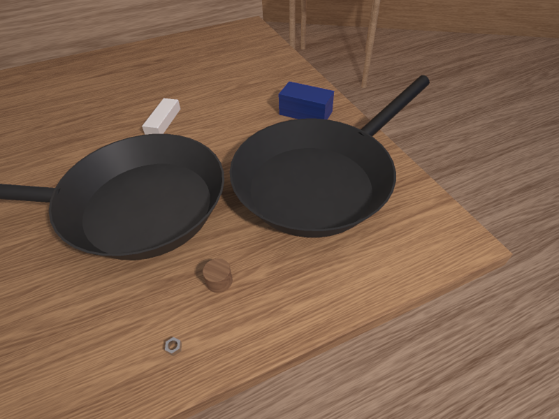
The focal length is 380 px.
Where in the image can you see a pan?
[132,196]

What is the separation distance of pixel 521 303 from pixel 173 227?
1.106m

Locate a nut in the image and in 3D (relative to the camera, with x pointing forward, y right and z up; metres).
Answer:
[171,342], at (0.425, -0.121, -0.149)

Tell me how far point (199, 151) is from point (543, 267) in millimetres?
1203

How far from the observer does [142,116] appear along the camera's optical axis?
28.67 inches

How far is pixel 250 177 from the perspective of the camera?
59.5cm

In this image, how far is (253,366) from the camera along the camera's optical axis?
0.410 metres

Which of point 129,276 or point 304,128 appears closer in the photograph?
point 129,276

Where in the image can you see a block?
(161, 116)

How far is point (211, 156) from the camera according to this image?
1.907ft

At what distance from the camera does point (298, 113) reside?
69.8 centimetres

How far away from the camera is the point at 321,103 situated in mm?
662

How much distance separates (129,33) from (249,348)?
83.9cm

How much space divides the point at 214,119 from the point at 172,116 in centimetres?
7.8

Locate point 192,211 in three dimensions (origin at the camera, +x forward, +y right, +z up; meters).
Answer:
(0.557, -0.128, -0.003)

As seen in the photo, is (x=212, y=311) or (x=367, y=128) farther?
(x=367, y=128)

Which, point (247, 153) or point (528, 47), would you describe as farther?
point (528, 47)

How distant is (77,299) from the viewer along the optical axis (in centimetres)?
46.9

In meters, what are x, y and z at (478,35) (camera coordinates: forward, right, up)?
(2.340, 1.229, 1.070)

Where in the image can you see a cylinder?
(217, 275)

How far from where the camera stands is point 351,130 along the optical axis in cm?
61.6
